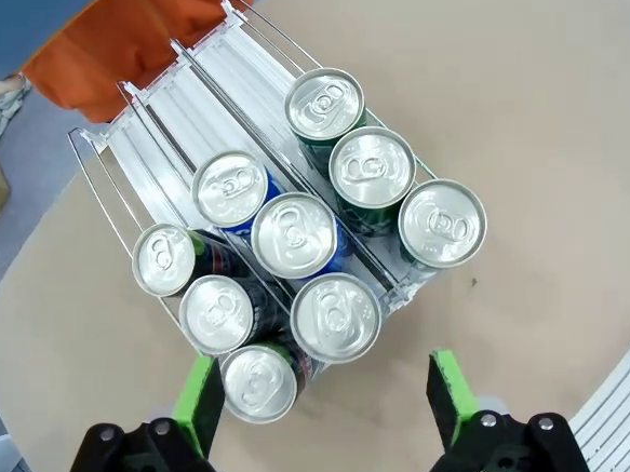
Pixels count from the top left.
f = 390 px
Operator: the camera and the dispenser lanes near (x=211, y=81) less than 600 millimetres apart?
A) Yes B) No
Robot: A)
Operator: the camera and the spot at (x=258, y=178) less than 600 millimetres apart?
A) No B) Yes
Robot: B)
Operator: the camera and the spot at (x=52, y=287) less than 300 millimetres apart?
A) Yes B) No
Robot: B)
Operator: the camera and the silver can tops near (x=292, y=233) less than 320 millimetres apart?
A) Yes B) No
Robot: A)
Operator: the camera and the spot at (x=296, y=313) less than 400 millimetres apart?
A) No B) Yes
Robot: B)
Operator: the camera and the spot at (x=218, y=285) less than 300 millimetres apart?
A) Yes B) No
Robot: A)
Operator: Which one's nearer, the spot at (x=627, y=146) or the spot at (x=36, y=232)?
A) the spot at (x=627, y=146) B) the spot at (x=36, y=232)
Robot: A)
